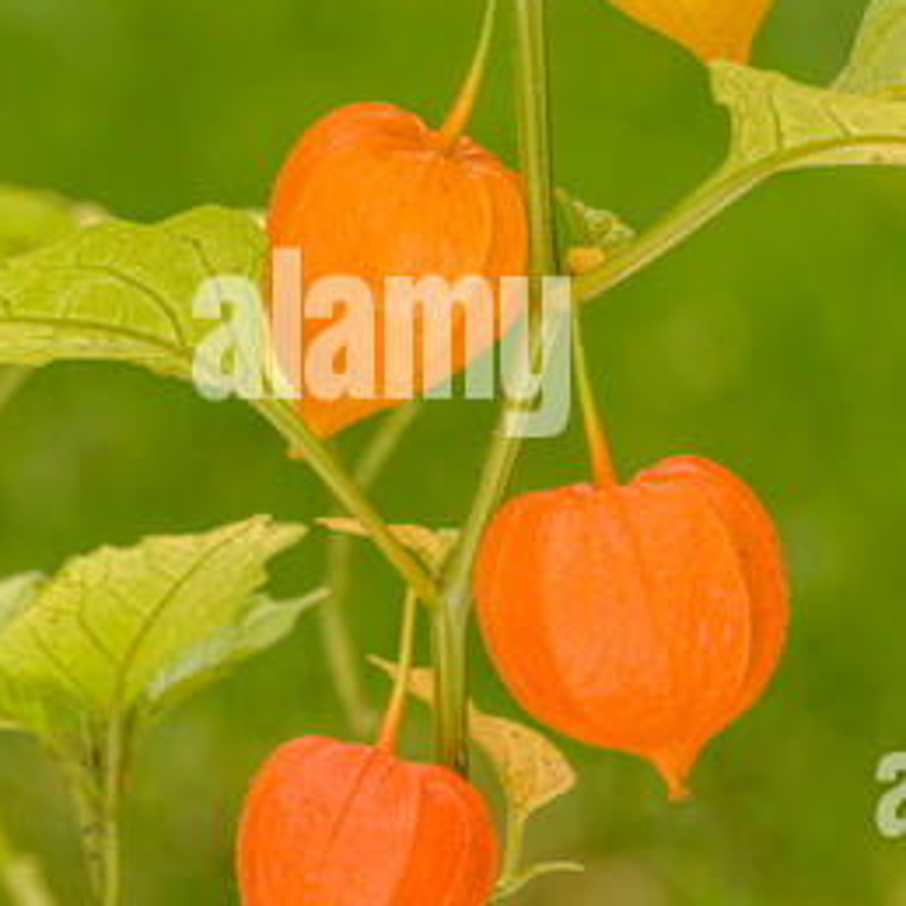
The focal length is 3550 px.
From the camera's point of view, is the orange lantern husk at pixel [386, 246] more than 40cm away?
1: Yes 2: No
-> 1
Pixel [117, 274] — depth?
1: 88cm 2: 57cm 3: 213cm 4: 137cm
-> 2
What's the 3D distance pixel [117, 274] to the orange lantern husk at pixel [386, 246]?
1: 5cm 2: 3cm
-> 1
Could you estimate how far pixel [540, 540] is from the camera?
1: 56cm 2: 118cm
-> 1
Can you tell how far pixel [757, 599] is from the camera?
1: 57cm 2: 21cm 3: 35cm
-> 1
Checking: how far is pixel [365, 173] from my camera right now?
1: 29cm 2: 103cm 3: 55cm 4: 15cm
-> 3
